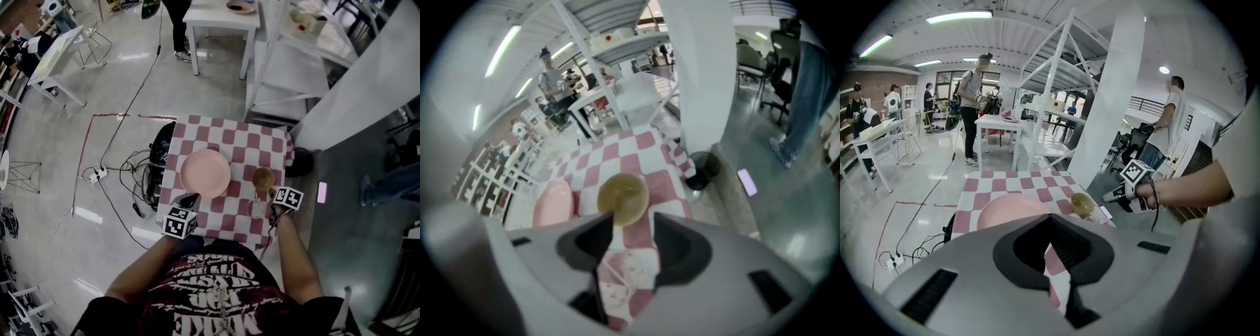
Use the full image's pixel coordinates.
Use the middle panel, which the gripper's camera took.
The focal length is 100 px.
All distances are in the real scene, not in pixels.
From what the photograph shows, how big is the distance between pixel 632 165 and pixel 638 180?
93mm

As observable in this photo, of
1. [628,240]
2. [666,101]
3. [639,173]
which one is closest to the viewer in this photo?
[628,240]

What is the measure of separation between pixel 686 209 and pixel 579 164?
401 millimetres

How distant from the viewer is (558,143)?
2550 millimetres

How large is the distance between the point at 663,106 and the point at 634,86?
0.64m

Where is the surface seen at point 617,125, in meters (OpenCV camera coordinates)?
(-0.300, -0.774, 1.838)

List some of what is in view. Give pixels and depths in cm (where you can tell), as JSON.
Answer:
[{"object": "bowl", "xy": [624, 197], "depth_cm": 23.4}, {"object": "glass", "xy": [624, 276]}]

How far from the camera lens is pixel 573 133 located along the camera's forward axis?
8.107ft

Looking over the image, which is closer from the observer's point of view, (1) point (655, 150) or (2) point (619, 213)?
(2) point (619, 213)

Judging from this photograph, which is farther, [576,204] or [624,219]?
[576,204]

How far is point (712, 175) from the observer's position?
0.71m

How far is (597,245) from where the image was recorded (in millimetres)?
71

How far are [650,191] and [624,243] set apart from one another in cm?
12.9

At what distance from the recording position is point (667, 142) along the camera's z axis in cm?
55.6

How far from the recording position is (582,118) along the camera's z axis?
1115 mm

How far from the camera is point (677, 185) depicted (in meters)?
0.21

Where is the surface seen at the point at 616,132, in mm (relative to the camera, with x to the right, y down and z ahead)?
(-295, -561, 1689)

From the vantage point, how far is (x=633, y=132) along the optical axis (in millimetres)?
377
